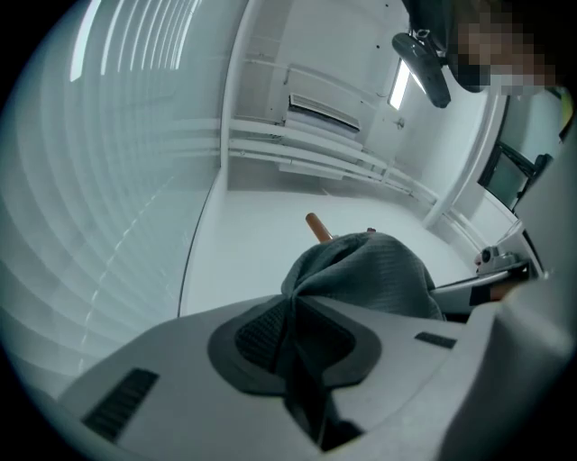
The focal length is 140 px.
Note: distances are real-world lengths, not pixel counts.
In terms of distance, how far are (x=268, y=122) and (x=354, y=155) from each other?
1.044m

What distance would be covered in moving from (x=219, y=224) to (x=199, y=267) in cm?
47.3

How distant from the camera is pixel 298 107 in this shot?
0.988 m

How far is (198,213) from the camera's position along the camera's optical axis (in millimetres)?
405

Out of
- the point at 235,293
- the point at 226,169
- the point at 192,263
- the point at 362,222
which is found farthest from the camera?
the point at 362,222

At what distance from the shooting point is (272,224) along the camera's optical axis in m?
0.906

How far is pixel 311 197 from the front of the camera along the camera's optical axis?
1.269 meters

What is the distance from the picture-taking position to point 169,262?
221 millimetres

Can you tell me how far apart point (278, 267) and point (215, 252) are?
33.7 cm

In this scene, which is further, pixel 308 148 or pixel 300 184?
pixel 300 184

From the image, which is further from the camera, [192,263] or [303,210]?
[303,210]

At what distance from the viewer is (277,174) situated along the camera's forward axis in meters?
1.485

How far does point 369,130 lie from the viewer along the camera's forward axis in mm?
1543

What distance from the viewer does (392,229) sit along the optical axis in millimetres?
1236

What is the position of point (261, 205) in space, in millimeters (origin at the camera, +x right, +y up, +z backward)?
(-216, 182, -1023)

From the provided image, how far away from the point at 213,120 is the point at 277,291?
2.708 feet

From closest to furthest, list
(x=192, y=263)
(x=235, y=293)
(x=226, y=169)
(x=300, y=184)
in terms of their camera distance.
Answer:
(x=192, y=263) < (x=235, y=293) < (x=226, y=169) < (x=300, y=184)

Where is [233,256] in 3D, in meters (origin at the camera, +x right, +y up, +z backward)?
(-0.289, -0.139, -0.665)

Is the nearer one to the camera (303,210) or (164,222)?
(164,222)

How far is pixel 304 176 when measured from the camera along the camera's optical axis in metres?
1.612

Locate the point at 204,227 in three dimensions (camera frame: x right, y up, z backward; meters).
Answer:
(-0.305, 0.007, -0.443)

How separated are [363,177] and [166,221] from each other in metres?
1.896

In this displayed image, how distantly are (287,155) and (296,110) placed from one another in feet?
1.467
